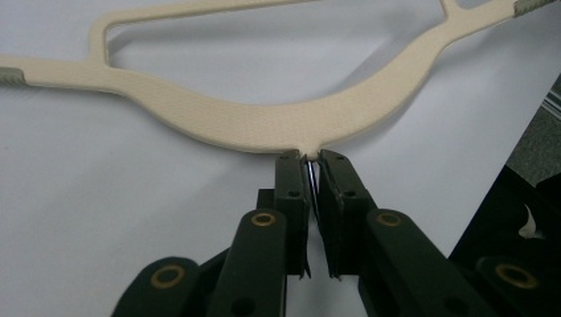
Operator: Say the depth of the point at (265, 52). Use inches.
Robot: 5.2
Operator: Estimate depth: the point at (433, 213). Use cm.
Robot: 11.4
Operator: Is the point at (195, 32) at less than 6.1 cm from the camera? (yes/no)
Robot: no
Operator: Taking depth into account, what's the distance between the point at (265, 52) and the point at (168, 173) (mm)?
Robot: 69
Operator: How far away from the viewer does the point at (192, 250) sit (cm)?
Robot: 10.0
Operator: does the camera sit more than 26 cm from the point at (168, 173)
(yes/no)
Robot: no
